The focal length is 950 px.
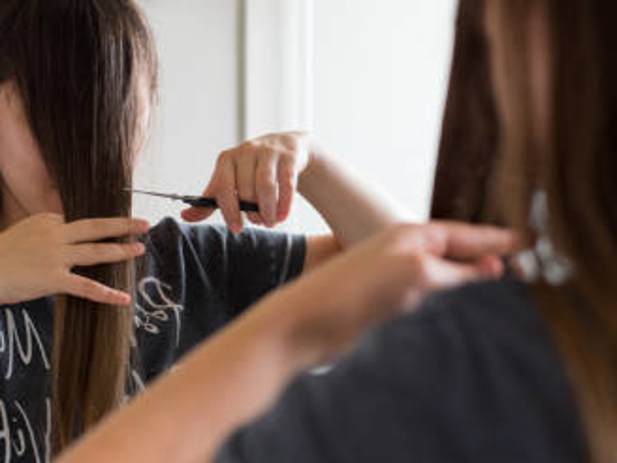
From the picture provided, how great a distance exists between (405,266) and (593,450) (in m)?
0.11

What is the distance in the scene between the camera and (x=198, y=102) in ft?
3.55

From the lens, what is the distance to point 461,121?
45 centimetres

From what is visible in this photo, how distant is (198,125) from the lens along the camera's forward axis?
108cm

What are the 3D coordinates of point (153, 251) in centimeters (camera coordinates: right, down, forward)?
(-13, 2, 80)

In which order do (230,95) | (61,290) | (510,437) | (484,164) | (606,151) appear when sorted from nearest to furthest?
(510,437) → (606,151) → (484,164) → (61,290) → (230,95)

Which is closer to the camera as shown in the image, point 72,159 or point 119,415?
point 119,415

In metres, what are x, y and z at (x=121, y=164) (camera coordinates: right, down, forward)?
(-0.14, -0.05, 0.73)

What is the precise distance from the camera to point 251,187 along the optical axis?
2.29 feet

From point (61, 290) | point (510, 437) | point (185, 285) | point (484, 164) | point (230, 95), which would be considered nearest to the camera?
point (510, 437)

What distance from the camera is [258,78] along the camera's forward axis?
110 centimetres

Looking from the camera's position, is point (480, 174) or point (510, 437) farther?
point (480, 174)

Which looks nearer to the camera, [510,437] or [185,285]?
[510,437]

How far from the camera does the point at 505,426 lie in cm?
24

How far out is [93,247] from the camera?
0.65 metres

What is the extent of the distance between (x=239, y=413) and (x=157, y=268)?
0.49m

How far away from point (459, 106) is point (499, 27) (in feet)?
0.38

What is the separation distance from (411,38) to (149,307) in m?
0.57

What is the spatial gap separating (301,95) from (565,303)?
89 cm

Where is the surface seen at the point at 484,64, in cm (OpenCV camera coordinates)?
(7, -7, 41)

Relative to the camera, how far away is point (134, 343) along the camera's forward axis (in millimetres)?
751

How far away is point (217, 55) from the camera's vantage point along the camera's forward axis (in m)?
1.09

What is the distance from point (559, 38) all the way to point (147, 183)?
0.72 m
